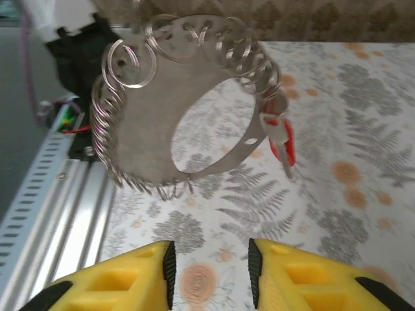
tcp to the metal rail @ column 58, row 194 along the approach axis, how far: 8.4 inches more.
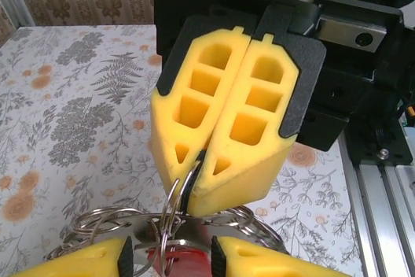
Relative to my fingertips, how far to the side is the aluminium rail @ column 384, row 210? Approximately 10.1 inches to the right.
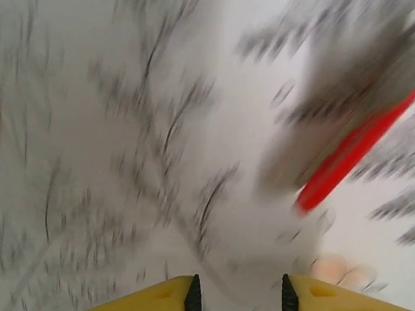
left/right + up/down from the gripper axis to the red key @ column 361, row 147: That's 1.2 inches to the right and 1.5 inches up.
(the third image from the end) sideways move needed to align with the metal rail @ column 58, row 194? 7.9 inches to the left, roughly.
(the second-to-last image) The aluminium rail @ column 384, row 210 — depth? Its depth is about 14.2 inches.
